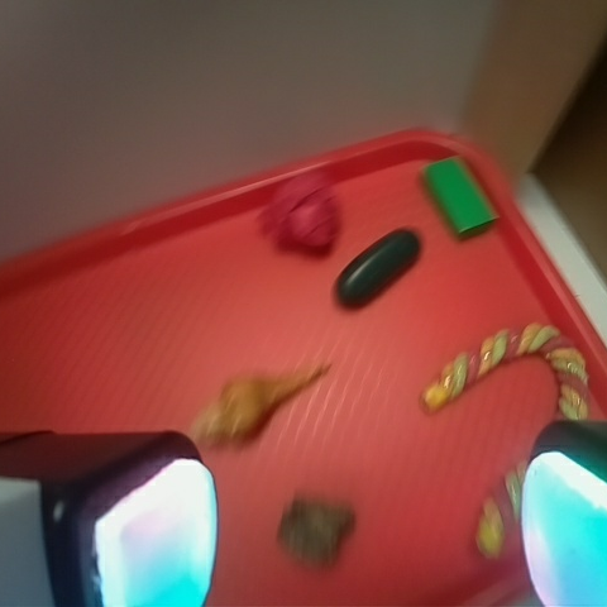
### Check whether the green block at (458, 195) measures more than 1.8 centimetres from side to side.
yes

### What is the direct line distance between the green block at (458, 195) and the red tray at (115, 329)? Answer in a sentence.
The direct distance between the green block at (458, 195) and the red tray at (115, 329) works out to 25.2 centimetres.

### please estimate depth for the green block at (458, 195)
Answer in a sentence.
The green block at (458, 195) sits 29.9 centimetres from the camera.

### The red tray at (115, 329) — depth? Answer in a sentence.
Seen from the camera, the red tray at (115, 329) lies at a depth of 26.8 centimetres.

